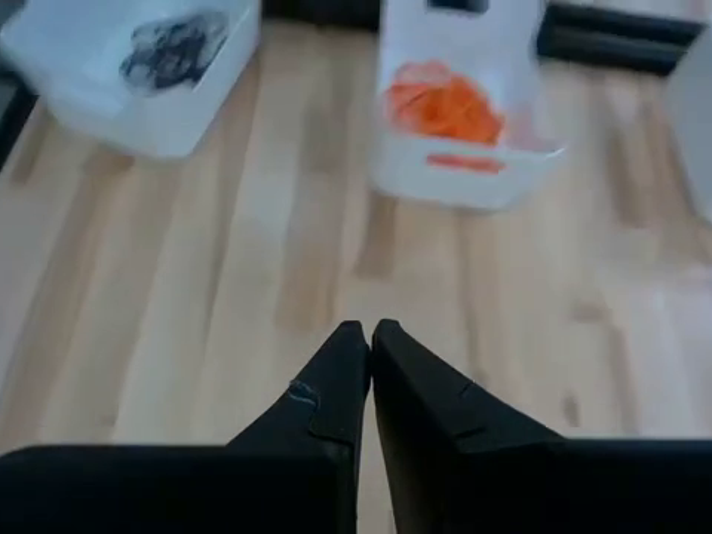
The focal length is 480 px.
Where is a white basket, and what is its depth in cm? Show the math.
Location: (67, 36)
Edge pixels: (27, 79), (236, 79)
Size in pixels = 236 - 27 = 209 px
Physical size ≈ 16.1 cm
Distance from the camera = focal length × physical size / size in pixels = 480 × 16.1 / 209 = 37.0 cm
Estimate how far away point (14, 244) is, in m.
0.350
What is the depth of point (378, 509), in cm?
29.4
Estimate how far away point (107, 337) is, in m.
0.325
